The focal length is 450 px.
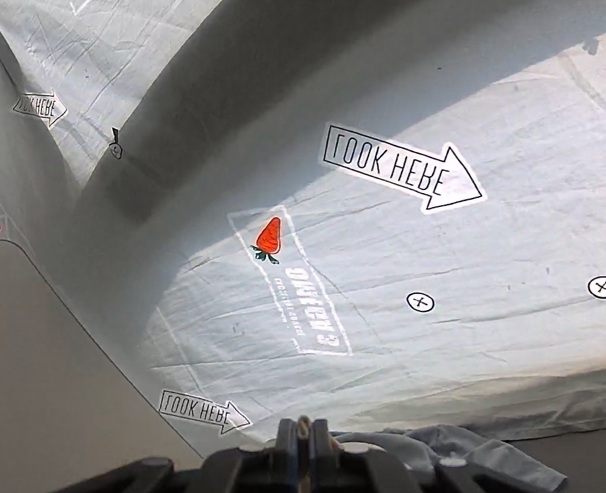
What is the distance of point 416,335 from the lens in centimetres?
49.2

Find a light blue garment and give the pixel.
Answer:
[477,453]

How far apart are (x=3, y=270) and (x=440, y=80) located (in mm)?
625

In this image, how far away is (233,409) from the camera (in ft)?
2.181

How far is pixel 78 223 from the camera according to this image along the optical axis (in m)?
0.644

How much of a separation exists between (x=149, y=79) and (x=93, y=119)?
144 mm

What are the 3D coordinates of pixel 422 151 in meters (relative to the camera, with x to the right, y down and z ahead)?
(0.102, -0.083, 0.371)

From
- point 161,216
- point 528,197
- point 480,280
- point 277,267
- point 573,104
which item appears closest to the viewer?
point 573,104

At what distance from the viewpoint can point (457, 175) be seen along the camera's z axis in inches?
14.44

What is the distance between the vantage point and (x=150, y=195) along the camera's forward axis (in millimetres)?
579

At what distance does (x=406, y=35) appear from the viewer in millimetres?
325

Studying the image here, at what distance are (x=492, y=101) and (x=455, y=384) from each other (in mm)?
340

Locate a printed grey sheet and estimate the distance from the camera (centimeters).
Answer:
(477,260), 40.1 centimeters

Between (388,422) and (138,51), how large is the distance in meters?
0.576

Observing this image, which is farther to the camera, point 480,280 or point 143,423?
point 143,423

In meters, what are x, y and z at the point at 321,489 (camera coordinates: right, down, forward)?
(0.004, 0.051, 0.085)

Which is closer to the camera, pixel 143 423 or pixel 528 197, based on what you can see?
pixel 528 197

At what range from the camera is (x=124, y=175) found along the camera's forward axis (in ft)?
1.928

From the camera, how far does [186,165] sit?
0.519 m
